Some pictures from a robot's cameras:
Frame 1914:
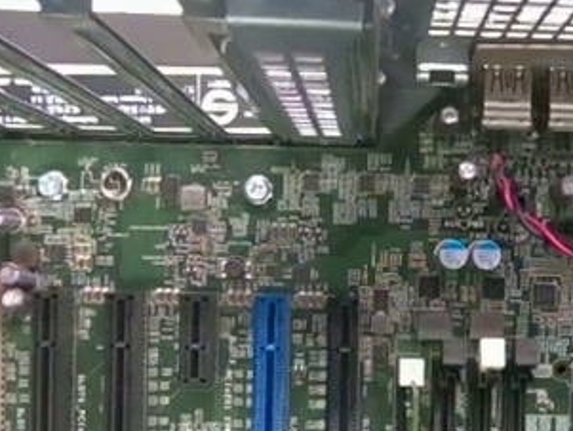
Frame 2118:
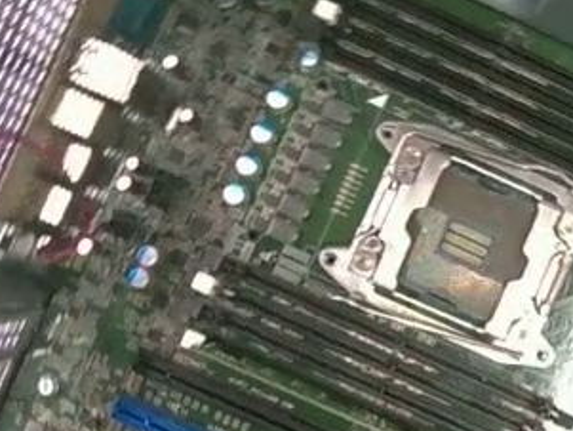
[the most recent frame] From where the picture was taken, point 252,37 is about 31.4 cm away.
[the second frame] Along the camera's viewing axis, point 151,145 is 31.5 cm out.
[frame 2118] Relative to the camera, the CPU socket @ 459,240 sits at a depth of 29.7 cm.
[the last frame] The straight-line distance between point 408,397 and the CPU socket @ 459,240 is 6.6 cm.
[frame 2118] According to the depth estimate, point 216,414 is 30.6 cm from the camera.
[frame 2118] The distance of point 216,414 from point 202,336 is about 3.8 cm.
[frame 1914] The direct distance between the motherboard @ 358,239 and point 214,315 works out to 4.7 cm.
